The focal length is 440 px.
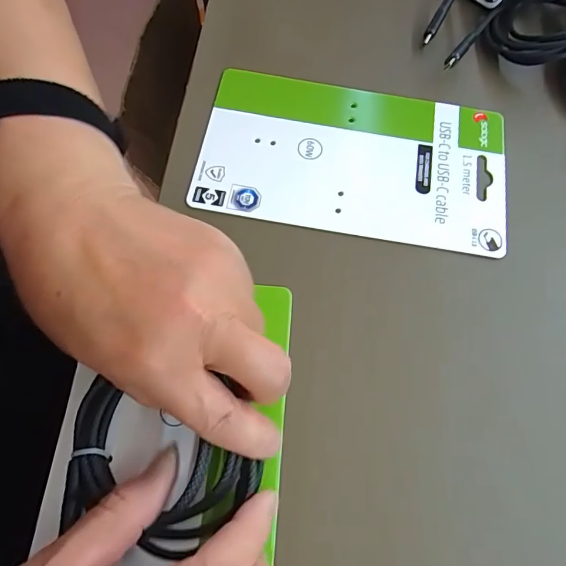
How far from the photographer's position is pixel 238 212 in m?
0.244

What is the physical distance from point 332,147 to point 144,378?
0.168m

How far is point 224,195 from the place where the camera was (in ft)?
0.810

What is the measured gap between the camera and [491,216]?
0.792ft

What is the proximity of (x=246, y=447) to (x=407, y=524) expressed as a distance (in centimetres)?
11.0

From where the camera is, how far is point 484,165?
254 mm

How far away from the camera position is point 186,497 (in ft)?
0.596

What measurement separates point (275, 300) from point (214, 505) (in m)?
0.095

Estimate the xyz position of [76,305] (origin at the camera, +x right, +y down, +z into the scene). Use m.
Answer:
(-0.072, 0.007, 0.162)

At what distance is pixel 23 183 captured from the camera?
6.76 inches

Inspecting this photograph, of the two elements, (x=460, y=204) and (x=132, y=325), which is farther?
(x=460, y=204)

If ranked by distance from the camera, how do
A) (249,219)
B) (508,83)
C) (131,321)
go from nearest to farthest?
1. (131,321)
2. (249,219)
3. (508,83)

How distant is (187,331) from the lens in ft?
0.529

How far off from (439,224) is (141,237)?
6.27 inches

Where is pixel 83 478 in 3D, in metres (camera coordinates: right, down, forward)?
(-0.083, 0.080, 0.198)

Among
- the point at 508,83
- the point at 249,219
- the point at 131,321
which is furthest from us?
the point at 508,83

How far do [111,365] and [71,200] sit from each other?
6.5cm

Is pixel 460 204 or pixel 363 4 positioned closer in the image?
pixel 460 204

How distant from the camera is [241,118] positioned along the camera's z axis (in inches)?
10.36

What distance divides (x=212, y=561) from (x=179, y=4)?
698 mm

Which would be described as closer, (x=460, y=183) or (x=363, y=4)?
(x=460, y=183)

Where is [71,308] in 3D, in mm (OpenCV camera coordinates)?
(-74, 8, 163)

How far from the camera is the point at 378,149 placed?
256 mm
